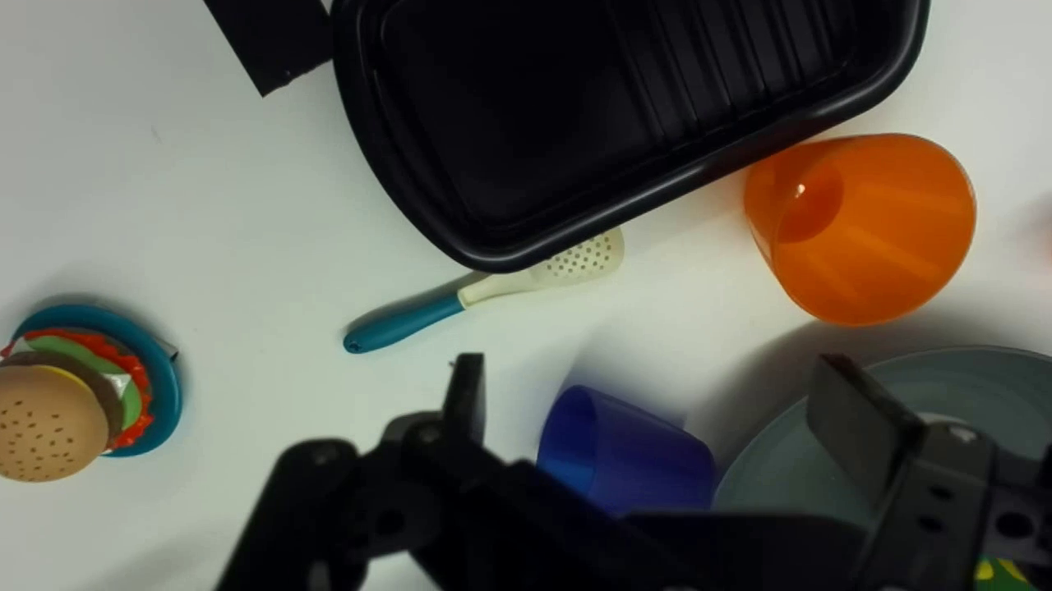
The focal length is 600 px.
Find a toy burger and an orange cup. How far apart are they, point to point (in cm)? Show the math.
Toy burger: pixel (58, 418), depth ≈ 28.9 cm
Orange cup: pixel (862, 230), depth ≈ 28.9 cm
Difference in the image plane ≈ 39.5 cm
Depth difference = 28.9 - 28.9 = 0.0 cm
Straight-line distance = √(difference in the image plane² + depth difference²) = √(39.5² + 0.0²) = 39.5 cm
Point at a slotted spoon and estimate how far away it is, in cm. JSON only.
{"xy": [411, 319], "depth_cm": 32.4}
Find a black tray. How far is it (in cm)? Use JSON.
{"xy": [534, 124], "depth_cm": 29.6}
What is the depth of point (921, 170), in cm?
24.1
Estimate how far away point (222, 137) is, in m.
0.30
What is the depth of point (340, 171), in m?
0.31
